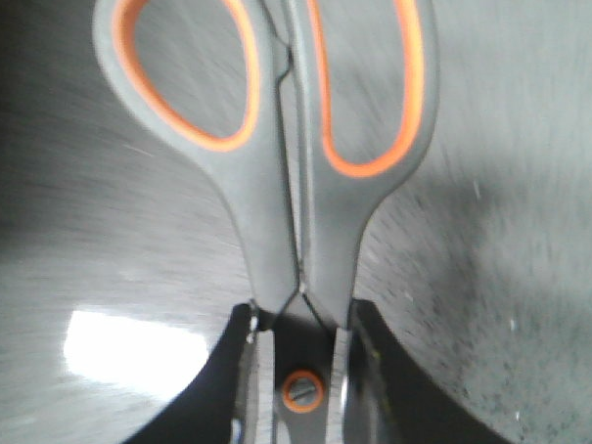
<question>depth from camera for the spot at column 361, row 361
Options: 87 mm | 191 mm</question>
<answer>87 mm</answer>
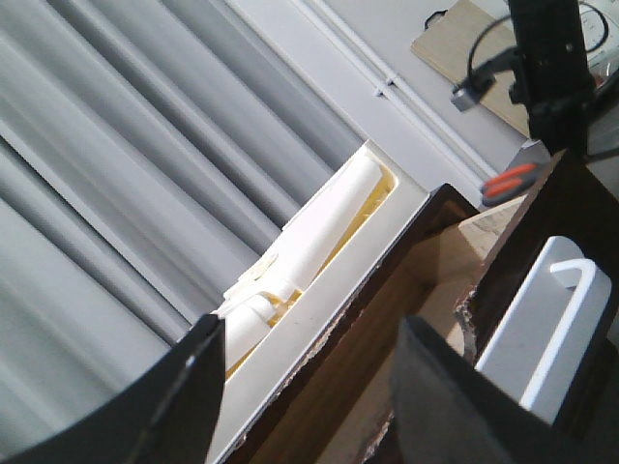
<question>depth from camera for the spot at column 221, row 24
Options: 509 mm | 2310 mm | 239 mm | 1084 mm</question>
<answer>1084 mm</answer>
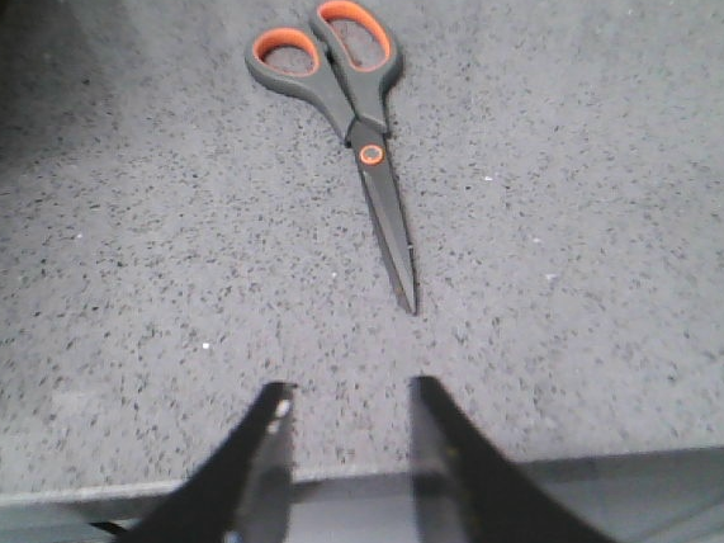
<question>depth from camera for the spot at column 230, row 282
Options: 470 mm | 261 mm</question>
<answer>261 mm</answer>
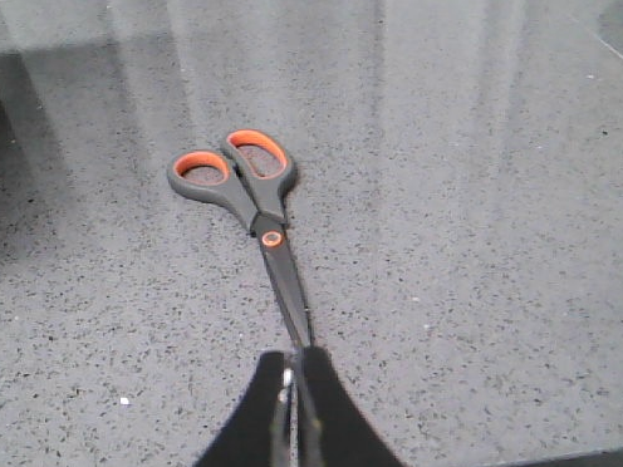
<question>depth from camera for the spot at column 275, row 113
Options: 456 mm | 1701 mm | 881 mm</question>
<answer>456 mm</answer>
